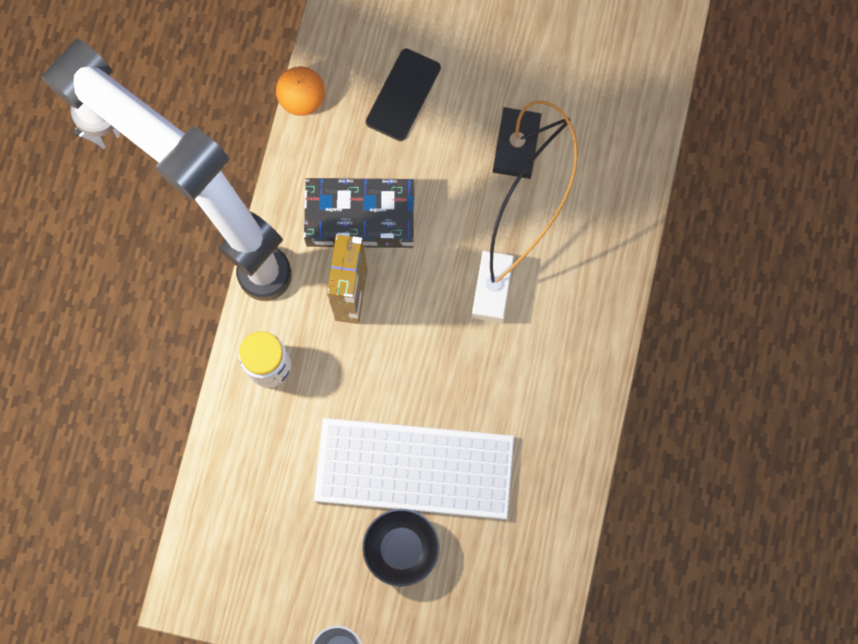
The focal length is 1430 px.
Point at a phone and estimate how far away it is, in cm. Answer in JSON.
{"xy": [403, 95], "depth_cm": 235.7}
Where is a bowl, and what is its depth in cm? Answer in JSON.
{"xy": [400, 547], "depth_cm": 220.4}
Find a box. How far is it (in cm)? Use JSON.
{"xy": [347, 279], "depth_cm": 210.3}
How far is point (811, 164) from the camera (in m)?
3.23
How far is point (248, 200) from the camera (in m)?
3.22
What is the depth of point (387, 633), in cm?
218.0
